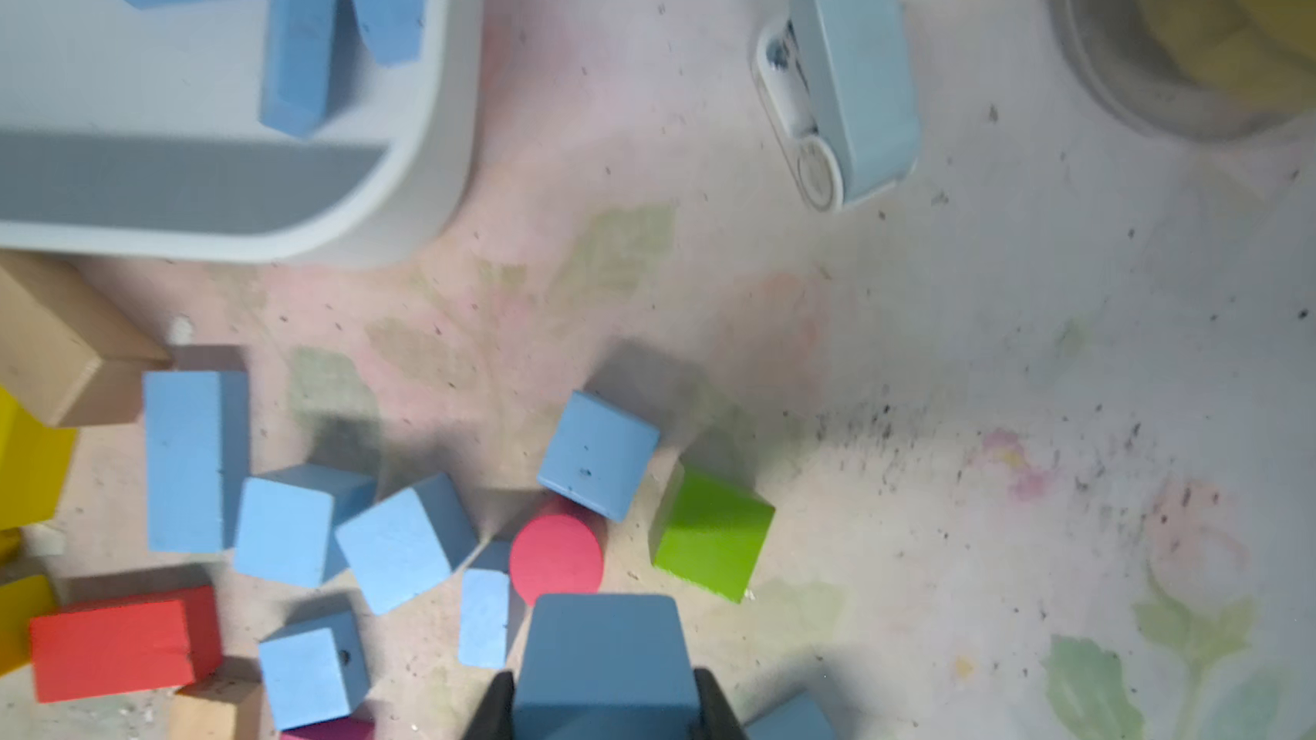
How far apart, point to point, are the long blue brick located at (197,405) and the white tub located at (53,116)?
12.4 centimetres

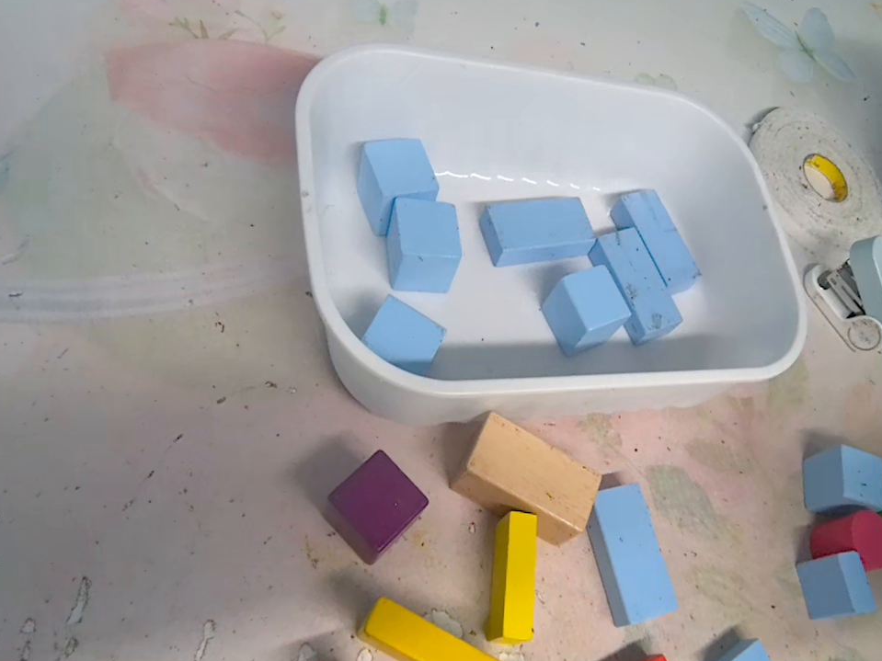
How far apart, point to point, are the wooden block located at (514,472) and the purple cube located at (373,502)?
6.2 centimetres

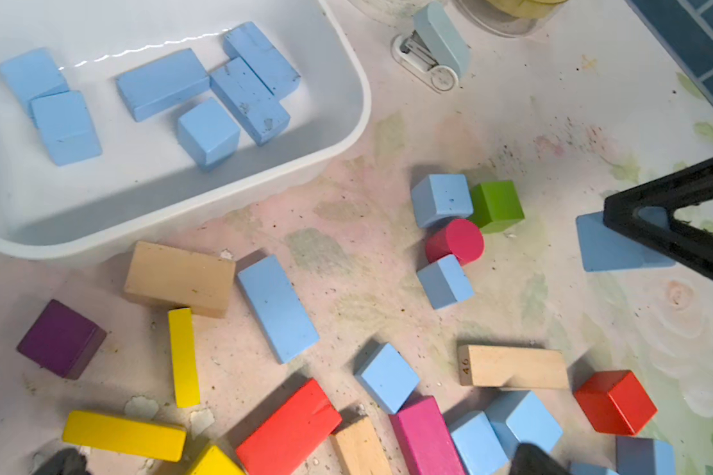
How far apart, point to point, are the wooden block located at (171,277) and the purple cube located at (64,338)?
6.1 centimetres

